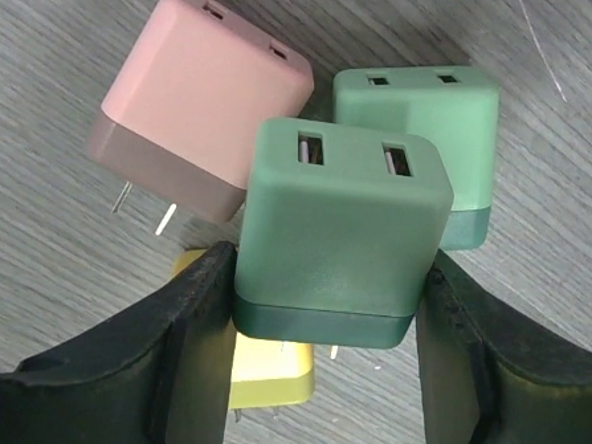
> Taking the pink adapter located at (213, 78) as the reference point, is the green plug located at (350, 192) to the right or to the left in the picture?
right
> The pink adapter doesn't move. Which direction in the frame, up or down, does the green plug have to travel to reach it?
up
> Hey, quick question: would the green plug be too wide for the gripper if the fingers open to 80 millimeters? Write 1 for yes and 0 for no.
0
